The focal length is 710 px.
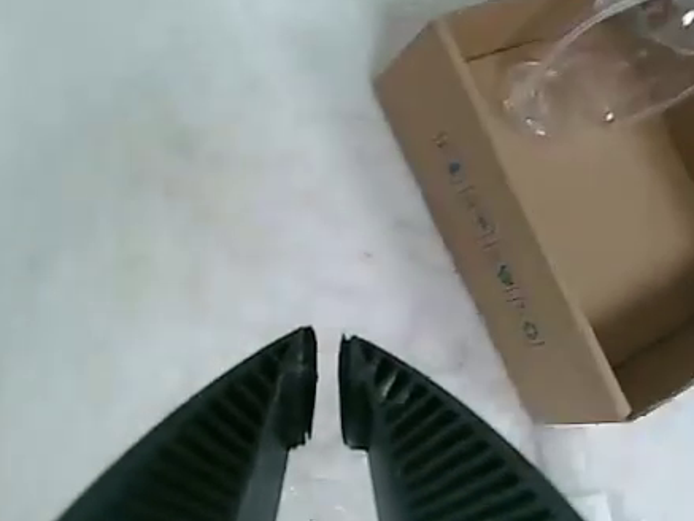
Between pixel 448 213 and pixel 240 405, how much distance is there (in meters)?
0.186

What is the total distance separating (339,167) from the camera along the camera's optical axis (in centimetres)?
28.6

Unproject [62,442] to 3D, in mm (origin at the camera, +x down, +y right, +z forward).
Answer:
(56, -87, 224)

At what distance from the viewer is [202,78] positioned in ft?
0.909

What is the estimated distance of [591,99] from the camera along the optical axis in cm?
32.6

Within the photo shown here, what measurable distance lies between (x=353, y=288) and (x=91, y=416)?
0.101 metres

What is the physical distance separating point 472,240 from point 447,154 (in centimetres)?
3.5

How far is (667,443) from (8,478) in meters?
0.252

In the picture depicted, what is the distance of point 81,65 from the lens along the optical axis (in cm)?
26.2

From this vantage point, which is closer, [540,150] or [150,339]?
[150,339]

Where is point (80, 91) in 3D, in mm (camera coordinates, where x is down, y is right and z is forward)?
(-59, -93, 259)

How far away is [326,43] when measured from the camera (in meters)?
0.303

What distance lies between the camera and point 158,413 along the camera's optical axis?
236 mm

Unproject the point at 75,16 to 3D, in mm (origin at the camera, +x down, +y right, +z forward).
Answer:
(-88, -98, 267)

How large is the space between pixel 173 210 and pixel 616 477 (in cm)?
20.3

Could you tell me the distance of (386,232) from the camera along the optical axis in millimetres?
284

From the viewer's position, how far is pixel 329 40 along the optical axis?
0.998 feet

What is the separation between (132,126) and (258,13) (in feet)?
0.244

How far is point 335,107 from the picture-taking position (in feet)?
0.965
